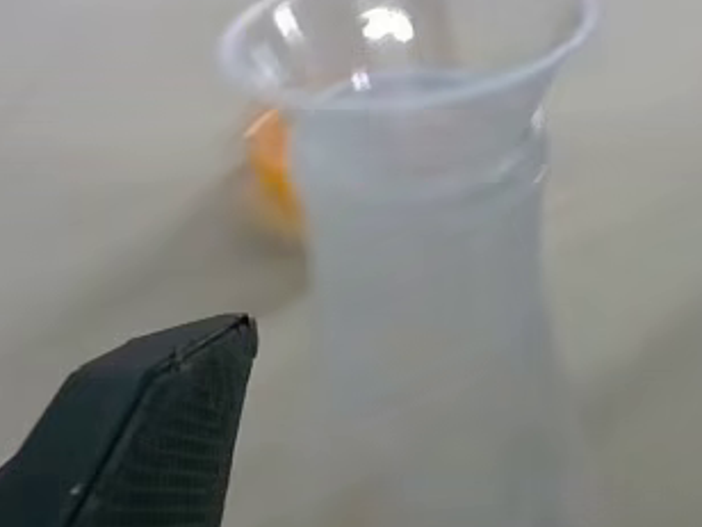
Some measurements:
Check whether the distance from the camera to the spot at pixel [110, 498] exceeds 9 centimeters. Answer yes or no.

no

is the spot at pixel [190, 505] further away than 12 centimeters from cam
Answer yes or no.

no

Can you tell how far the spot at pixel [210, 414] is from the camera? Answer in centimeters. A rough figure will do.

It's roughly 9 centimeters from the lens.

